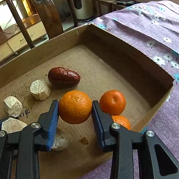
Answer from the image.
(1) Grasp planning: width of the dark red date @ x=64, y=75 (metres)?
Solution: 0.026m
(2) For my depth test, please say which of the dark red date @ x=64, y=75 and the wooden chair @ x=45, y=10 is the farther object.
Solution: the wooden chair
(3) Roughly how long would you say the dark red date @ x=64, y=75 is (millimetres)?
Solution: 50mm
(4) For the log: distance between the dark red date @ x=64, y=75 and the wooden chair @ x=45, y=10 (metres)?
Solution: 0.622m
